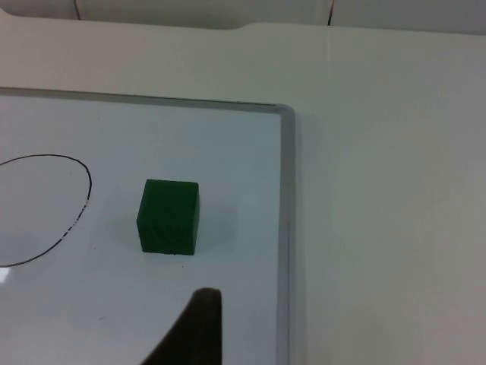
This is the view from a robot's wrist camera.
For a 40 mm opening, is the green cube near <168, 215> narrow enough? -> no
